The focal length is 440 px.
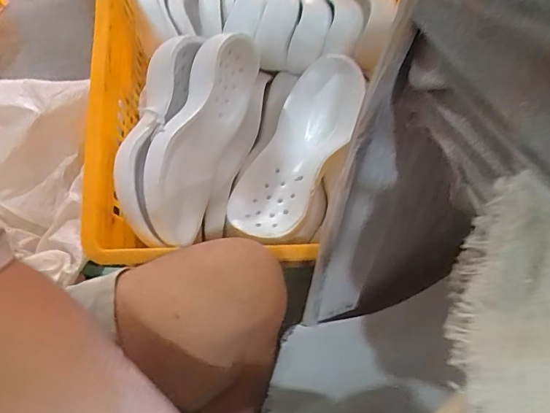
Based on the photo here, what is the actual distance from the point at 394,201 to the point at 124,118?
20.75 inches

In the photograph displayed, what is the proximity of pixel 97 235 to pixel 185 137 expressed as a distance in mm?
168

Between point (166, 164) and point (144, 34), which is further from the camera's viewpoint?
point (144, 34)

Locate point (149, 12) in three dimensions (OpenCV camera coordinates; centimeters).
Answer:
(-19.2, -29.7, 66.8)

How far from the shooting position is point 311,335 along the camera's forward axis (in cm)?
36.1

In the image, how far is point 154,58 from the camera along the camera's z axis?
2.119 feet

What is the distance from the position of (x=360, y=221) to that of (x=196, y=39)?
481mm

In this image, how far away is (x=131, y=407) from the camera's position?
250mm

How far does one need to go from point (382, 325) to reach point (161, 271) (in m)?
0.195

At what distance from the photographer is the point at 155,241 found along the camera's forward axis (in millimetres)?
562

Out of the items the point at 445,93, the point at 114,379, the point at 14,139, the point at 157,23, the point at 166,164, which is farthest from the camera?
the point at 14,139

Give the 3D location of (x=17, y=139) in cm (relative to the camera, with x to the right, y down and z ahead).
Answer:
(-60.2, -15.8, 101.9)

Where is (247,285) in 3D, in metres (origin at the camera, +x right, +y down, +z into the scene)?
(-0.023, 0.066, 0.363)

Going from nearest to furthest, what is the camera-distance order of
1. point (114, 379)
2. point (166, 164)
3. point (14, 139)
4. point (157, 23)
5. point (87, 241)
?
point (114, 379)
point (87, 241)
point (166, 164)
point (157, 23)
point (14, 139)

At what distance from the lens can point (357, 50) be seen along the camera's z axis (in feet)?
2.356

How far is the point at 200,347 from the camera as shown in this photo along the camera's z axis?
1.154 ft

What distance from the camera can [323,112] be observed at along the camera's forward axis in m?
0.676

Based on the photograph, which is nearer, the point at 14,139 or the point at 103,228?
the point at 103,228

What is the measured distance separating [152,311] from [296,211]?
29.6 cm

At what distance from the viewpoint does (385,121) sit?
8.63 inches

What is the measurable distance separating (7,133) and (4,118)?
0.124 ft

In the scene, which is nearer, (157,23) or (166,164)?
(166,164)

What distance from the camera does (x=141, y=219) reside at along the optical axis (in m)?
0.555
